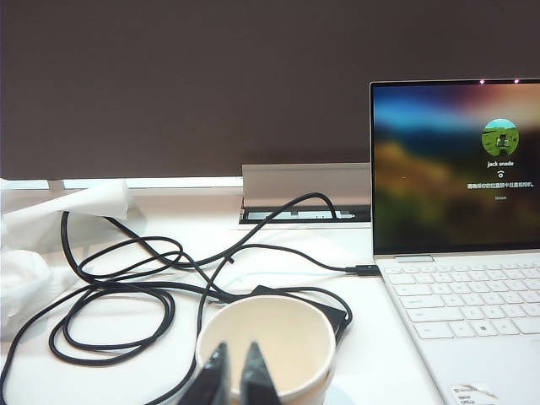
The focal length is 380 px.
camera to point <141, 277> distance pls 41.7 cm
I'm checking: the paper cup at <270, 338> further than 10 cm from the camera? yes
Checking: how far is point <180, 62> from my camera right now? 55.4 cm
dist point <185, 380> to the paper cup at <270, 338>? 10.9 cm
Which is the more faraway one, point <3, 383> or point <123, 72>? point <123, 72>
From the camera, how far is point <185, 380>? 29.1 cm
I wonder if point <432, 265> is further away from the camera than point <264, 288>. yes
